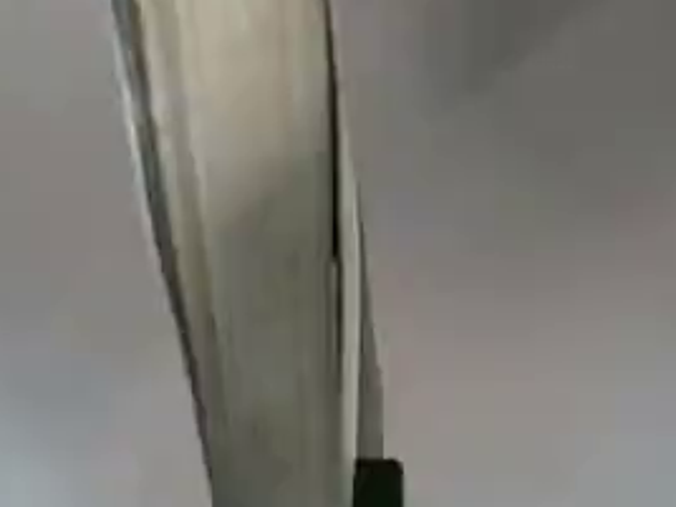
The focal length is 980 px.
Question: Determine the distance from point 629,137 to point 198,200.
A) 22.6 centimetres
B) 79.2 centimetres
C) 148.4 centimetres
D) 42.3 centimetres
Answer: D)

Question: Is point 16,472 at a shallower depth than the book at 198,175?
A) Yes
B) No
Answer: B)

Question: Is point 316,329 farther from the camera than point 568,268?
A) Yes
B) No
Answer: B)

